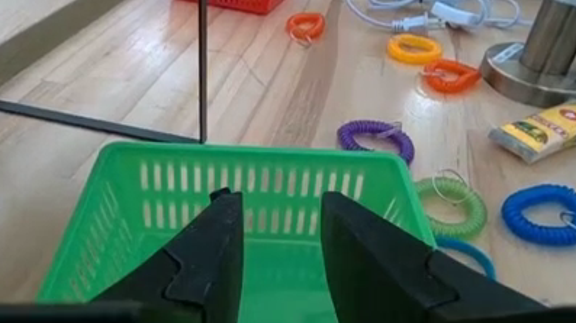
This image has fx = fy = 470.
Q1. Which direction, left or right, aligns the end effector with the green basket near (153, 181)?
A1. To bring the tool in line with the green basket near (153, 181), nudge it left.

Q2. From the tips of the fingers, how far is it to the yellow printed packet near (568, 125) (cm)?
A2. The distance separating the yellow printed packet near (568, 125) from the fingertips is 32.6 centimetres.

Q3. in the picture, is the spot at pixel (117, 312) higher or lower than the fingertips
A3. The spot at pixel (117, 312) is lower in the picture.

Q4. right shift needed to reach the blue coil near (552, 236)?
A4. Yes

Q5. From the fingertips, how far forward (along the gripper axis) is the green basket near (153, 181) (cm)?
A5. The gripper's remaining advance to be level with the green basket near (153, 181) is 13.0 centimetres.

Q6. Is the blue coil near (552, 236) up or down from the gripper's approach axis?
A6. To aim directly at the blue coil near (552, 236), the end effector must shift, in its own frame, down.

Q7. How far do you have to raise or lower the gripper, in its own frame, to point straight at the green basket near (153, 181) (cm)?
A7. The TCP, moving up or down in the tool frame to center on the green basket near (153, 181), needs to go 5.3 centimetres down.

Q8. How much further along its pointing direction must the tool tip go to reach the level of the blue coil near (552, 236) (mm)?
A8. The forward offset of the blue coil near (552, 236) from the gripper's fingertips along the gripper's axis is 137 millimetres.

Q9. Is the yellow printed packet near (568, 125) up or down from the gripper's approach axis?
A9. In the end effector's frame, the vertical direction toward the yellow printed packet near (568, 125) is down.

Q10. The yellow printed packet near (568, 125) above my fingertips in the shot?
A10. Yes.

